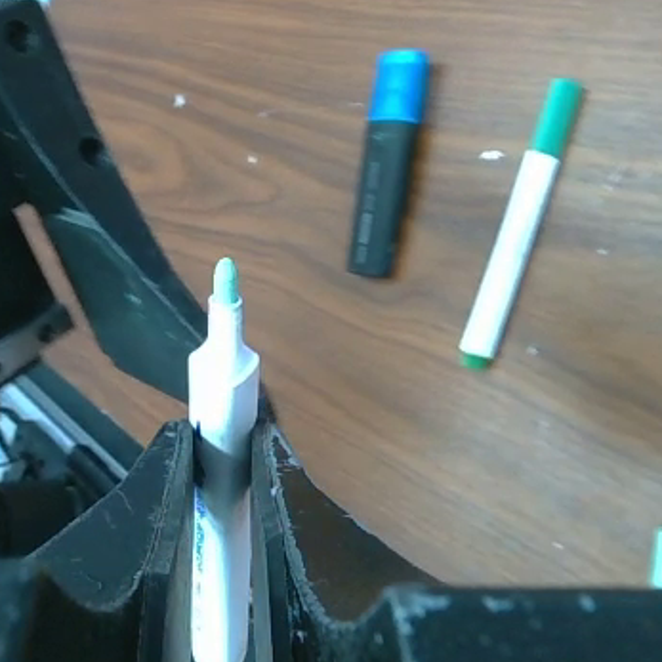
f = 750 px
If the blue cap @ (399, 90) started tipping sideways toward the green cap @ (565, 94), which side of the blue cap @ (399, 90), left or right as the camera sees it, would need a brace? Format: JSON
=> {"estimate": "right"}
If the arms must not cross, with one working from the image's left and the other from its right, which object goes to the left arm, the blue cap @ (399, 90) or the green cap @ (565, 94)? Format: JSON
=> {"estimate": "the blue cap"}
